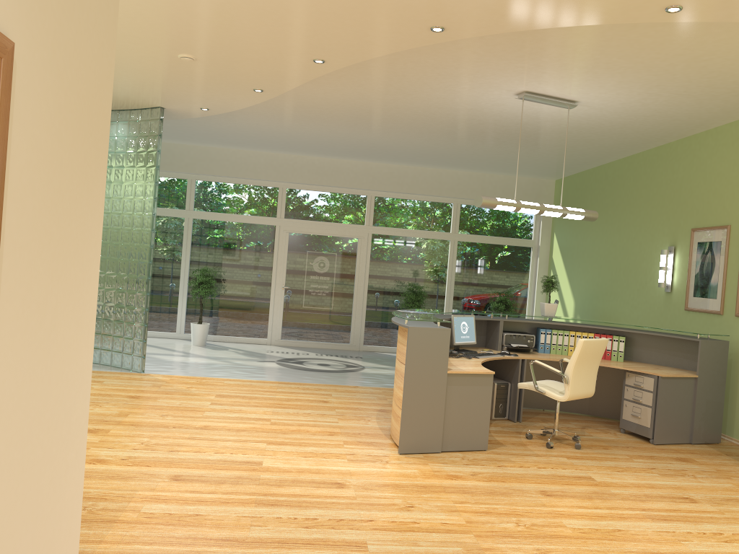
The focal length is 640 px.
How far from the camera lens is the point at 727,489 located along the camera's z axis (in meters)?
5.10

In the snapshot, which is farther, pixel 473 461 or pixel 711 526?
pixel 473 461

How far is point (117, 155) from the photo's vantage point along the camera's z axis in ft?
27.5

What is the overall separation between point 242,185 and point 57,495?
948cm

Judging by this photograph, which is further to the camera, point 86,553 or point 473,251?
point 473,251

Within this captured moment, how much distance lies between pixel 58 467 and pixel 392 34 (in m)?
3.82

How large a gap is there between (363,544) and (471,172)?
30.7 ft

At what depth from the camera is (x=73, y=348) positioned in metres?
2.69

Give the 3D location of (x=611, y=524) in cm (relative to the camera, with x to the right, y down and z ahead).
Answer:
(157, 160, 415)

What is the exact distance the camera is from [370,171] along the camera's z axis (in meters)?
11.8

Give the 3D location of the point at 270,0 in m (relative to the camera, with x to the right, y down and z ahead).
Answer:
(-0.69, -1.94, 4.48)

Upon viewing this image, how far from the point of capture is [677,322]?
26.0 feet

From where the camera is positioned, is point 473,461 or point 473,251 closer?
point 473,461

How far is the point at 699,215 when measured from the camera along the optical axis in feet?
25.1

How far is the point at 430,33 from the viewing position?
191 inches

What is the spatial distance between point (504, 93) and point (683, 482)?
4099 millimetres

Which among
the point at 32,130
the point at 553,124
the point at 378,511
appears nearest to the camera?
the point at 32,130

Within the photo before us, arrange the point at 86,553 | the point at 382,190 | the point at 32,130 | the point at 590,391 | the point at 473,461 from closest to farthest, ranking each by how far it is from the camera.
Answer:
1. the point at 32,130
2. the point at 86,553
3. the point at 473,461
4. the point at 590,391
5. the point at 382,190

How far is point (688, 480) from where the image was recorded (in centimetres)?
526

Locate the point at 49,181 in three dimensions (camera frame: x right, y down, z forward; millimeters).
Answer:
(-1153, -344, 2305)

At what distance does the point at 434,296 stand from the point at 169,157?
17.9 ft

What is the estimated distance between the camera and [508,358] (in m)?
6.81

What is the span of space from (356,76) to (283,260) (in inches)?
223
